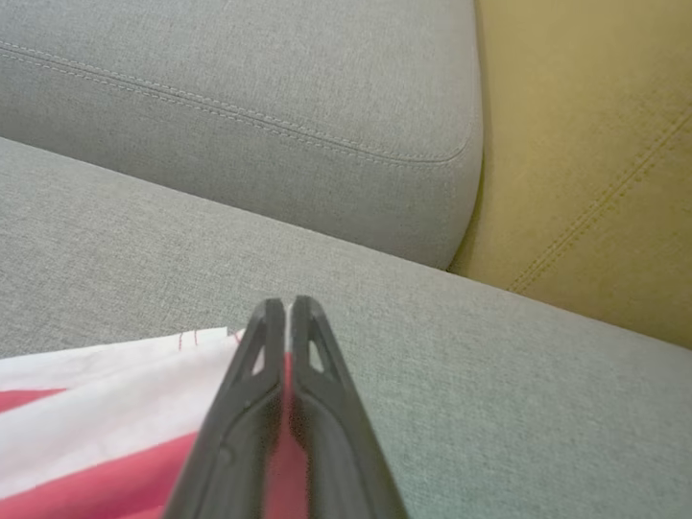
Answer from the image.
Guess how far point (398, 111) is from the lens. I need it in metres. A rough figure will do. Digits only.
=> 0.38
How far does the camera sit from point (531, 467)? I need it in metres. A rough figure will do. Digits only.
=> 0.19
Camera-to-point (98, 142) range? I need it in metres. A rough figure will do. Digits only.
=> 0.35
